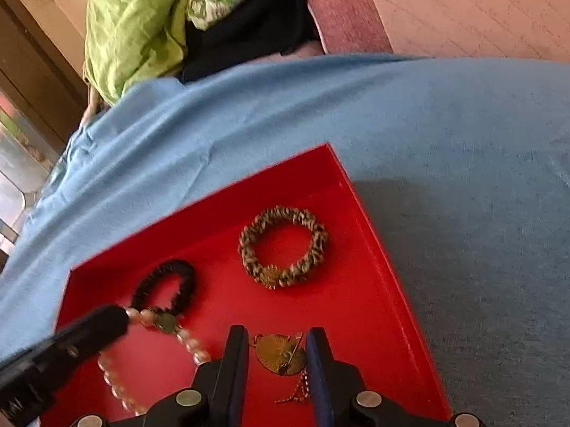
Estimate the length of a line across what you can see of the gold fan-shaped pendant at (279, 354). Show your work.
Real span ≈ 1.7 cm
Opposite edges: (278, 334), (281, 375)
Apparent span = √((281 - 278)² + (375 - 334)²) = 41 px
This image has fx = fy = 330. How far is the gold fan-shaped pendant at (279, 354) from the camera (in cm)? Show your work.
Distance from the camera = focal length × real span / apparent span = 330 × 1.7 / 41 = 13.7 cm
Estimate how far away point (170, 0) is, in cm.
39.6
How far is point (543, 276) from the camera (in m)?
0.123
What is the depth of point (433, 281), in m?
0.154
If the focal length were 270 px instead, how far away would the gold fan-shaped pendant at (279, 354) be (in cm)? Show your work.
Distance from the camera = focal length × real span / apparent span = 270 × 1.7 / 41 = 11.2 cm
